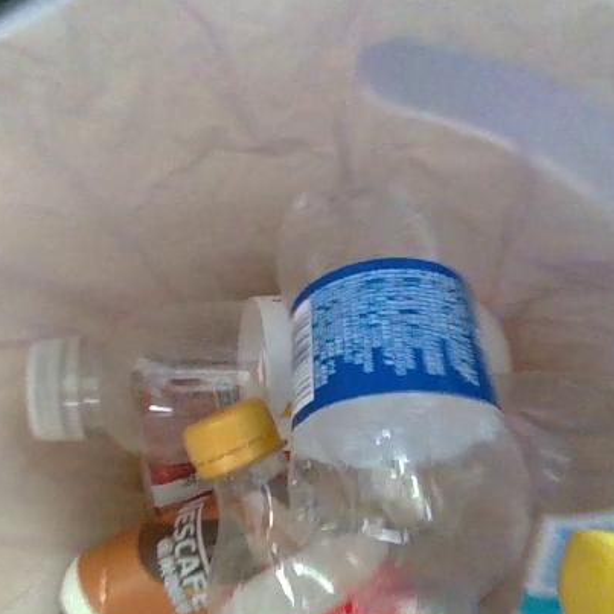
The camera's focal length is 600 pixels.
the bin seen at 562,220 horizontal side vs hand = right
sideways move to the white bottle seen at 288,582 (mm; use signs: + is right) = 7
gripper approach distance the bin seen at 562,220 (mm) = 112
